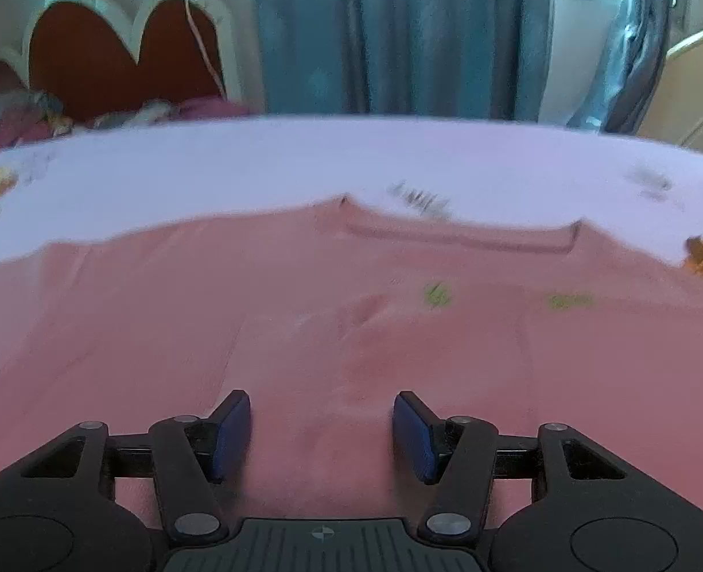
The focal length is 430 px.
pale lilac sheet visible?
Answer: Yes.
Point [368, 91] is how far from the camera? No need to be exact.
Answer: The camera sees point [368, 91] at a depth of 46 inches.
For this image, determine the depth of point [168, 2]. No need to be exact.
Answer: The distance from the camera to point [168, 2] comes out to 43 inches.
